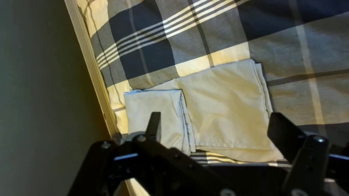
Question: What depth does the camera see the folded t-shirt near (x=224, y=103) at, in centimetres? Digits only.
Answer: 39.5

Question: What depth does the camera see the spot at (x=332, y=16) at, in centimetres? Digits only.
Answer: 26.5

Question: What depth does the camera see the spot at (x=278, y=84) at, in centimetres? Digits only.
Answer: 32.9

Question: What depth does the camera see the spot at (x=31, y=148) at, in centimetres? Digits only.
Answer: 78.2

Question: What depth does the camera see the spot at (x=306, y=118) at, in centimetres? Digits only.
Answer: 31.9

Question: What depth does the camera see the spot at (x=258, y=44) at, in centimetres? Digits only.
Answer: 32.8

